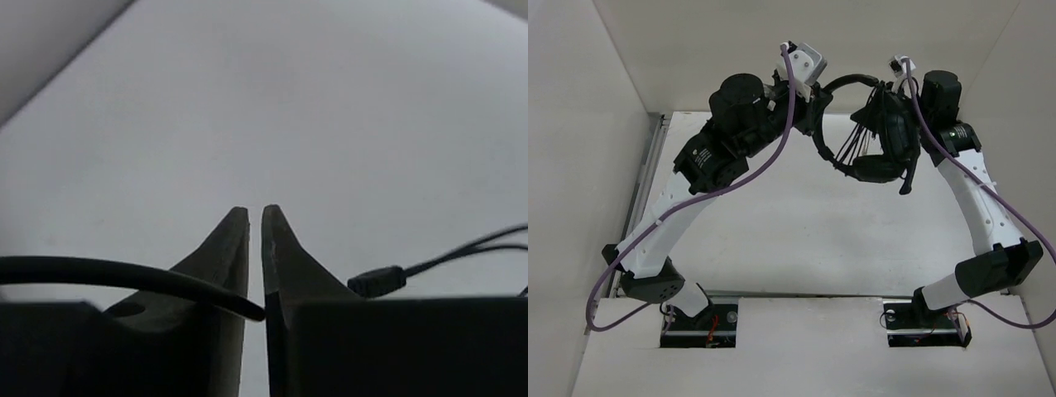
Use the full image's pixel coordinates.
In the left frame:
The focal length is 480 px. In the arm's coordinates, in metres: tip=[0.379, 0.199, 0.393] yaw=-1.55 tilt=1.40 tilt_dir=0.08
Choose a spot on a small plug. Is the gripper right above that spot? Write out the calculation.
Small plug: pixel (375, 282)
Going straight down, the gripper lands at: (383, 357)
Offset right in the picture ≈ 0.000 m
Offset up in the picture ≈ 0.069 m
Picture right, in the arm's axes = (cos(yaw), sin(yaw)) = (cos(-1.55), sin(-1.55)) = (0.021, -1.000)
Picture up, in the arm's axes = (-sin(yaw), cos(yaw)) = (1.000, 0.021)
Move = offset right × picture right + offset up × picture up = 0.000 × (0.021, -1.000) + 0.069 × (1.000, 0.021) = (0.069, 0.001) m
New position = tip + move = (0.379, 0.199) + (0.069, 0.001) = (0.448, 0.200) m
Length of the move = √(0.069² + 0.001²) = 0.069 m
Lined up (within 0.02 m)? 0.069 ≥ 0.02, so no
